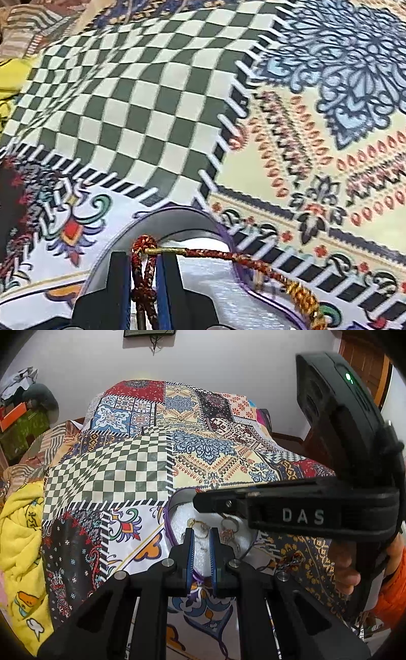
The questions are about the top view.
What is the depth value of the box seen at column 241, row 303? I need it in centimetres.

13.0 centimetres

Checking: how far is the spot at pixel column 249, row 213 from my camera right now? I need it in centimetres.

16.6 centimetres

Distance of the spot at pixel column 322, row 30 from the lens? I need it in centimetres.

18.9 centimetres

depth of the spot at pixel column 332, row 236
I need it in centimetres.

14.1 centimetres

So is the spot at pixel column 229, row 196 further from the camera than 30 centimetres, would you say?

no

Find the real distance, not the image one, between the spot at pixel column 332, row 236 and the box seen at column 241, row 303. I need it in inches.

1.8 inches

